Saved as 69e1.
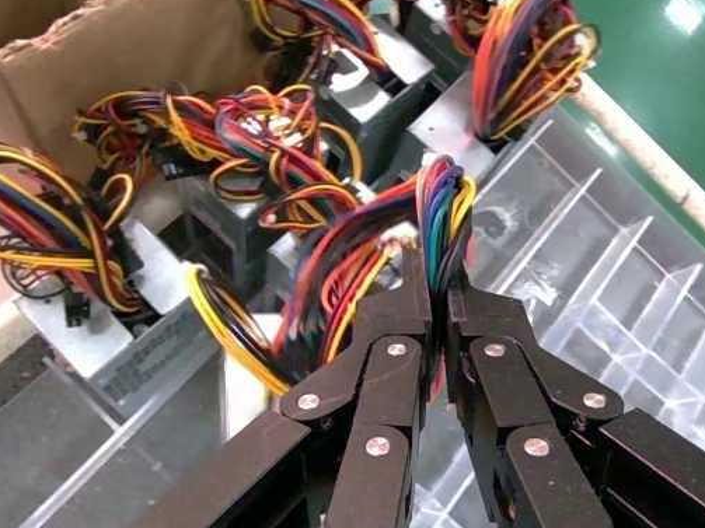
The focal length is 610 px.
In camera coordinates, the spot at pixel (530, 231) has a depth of 62.1 cm.
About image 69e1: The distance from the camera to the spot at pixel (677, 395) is 59.7 cm.
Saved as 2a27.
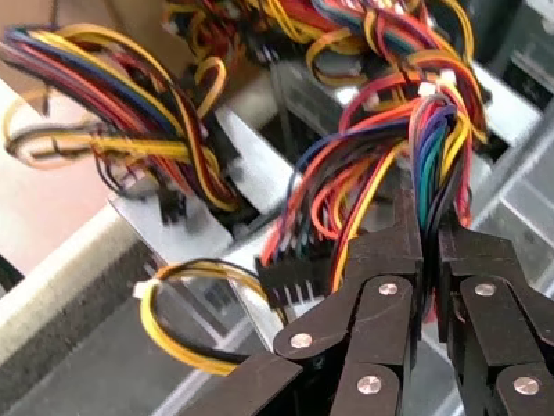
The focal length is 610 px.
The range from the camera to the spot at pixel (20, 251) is 56.7 cm.
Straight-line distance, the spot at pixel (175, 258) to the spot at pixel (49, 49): 11.5 cm.
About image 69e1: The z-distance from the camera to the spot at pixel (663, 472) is 8.5 cm.
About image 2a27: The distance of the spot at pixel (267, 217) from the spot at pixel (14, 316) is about 16.7 cm.
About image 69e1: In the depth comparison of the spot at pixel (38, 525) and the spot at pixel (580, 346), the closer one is the spot at pixel (38, 525).
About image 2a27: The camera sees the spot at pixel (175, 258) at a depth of 32.3 cm.
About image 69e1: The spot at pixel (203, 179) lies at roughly 39.3 cm from the camera.
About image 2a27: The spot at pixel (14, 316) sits 38.5 cm from the camera.
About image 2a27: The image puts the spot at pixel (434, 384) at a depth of 44.0 cm.
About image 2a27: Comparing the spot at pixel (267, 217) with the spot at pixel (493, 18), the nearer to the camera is the spot at pixel (267, 217).
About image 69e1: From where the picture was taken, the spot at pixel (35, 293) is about 35.2 cm away.
